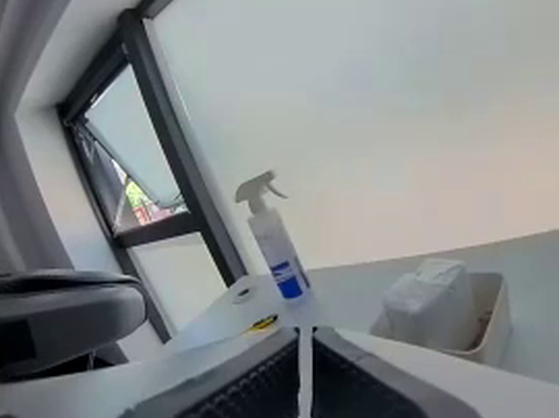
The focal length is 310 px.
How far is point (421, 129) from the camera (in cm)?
81.4
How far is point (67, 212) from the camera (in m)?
1.483
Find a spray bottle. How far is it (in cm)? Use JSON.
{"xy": [268, 224], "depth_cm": 55.4}
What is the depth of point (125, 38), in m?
1.083
